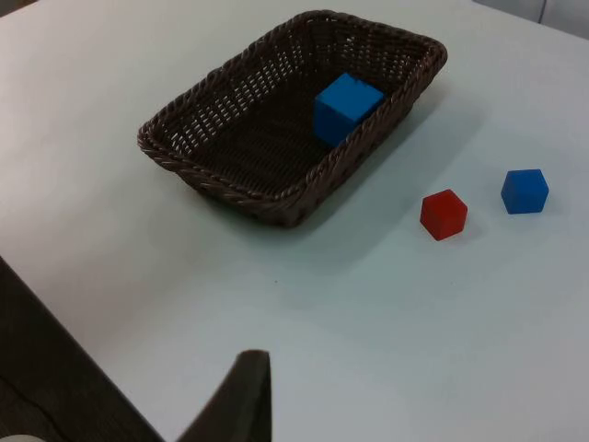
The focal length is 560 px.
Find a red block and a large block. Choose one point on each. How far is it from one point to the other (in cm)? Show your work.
Red block: pixel (444, 213), depth ≈ 48.6 cm
Large block: pixel (348, 108), depth ≈ 53.4 cm
Difference across the image ≈ 12.8 cm
Depth difference = 53.4 - 48.6 = 4.8 cm
Total distance = sqrt(difference across the image^2 + depth difference^2) = sqrt(12.8^2 + 4.8^2) = 13.7 cm
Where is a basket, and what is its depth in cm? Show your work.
Pixel: (229, 138)
Edges: (201, 194), (381, 23)
Span in the image = sqrt((381 - 201)^2 + (194 - 23)^2) = 248 px
Physical span ≈ 27.7 cm
Depth = focal length * physical span / span in the image = 560 * 27.7 / 248 = 62.5 cm
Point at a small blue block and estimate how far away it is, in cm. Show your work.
Pixel: (525, 191)
Edges: (523, 169), (526, 212)
Span in the image = sqrt((526 - 523)^2 + (212 - 169)^2) = 43 px
Physical span ≈ 3.9 cm
Depth = focal length * physical span / span in the image = 560 * 3.9 / 43 = 50.8 cm
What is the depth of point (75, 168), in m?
0.60
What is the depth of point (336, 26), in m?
0.65
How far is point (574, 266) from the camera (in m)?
0.47
